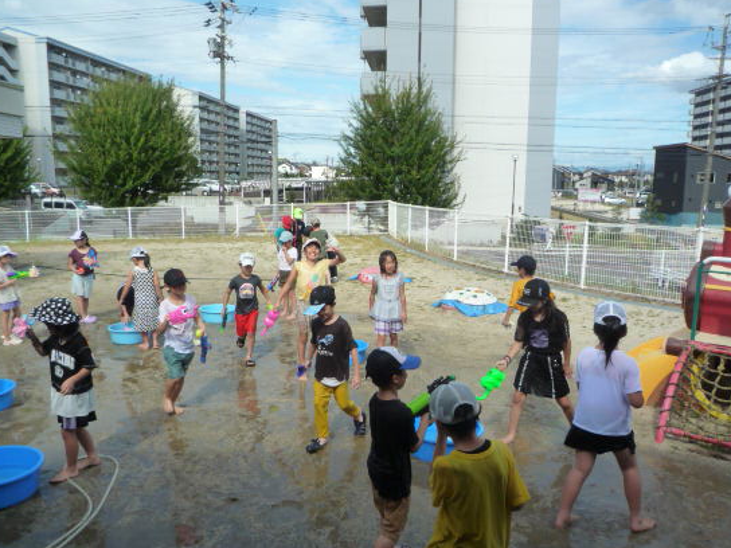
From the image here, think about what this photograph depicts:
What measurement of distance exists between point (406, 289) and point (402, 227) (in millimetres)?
7773

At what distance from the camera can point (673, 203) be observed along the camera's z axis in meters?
54.7

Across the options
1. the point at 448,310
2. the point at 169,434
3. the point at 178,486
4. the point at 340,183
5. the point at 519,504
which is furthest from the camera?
the point at 340,183

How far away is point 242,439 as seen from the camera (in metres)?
5.55

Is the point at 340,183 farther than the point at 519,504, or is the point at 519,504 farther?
the point at 340,183

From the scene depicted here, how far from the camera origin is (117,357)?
816 centimetres

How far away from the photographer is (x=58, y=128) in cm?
6660

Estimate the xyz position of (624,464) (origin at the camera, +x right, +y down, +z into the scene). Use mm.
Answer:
(1719, 1266, 4003)

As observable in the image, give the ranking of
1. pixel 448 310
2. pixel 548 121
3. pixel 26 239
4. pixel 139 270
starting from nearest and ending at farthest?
pixel 139 270
pixel 448 310
pixel 26 239
pixel 548 121

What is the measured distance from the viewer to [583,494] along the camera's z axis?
4662 mm

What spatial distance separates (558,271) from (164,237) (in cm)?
1617

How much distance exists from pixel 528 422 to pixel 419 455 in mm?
1662

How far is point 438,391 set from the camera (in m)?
2.70

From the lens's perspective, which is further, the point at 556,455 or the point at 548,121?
the point at 548,121

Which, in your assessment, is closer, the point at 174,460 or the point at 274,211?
the point at 174,460

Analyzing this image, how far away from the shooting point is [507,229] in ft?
48.0

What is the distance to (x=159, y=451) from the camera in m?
5.26

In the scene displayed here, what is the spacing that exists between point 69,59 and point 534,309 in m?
77.4

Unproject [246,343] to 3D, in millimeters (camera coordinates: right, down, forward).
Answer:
(-1659, 966, 8244)

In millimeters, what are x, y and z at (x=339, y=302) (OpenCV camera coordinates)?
(-545, 599, 12287)

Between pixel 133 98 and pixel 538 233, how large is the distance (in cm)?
2111

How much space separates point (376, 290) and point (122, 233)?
19.4m

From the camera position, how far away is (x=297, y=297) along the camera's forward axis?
762cm
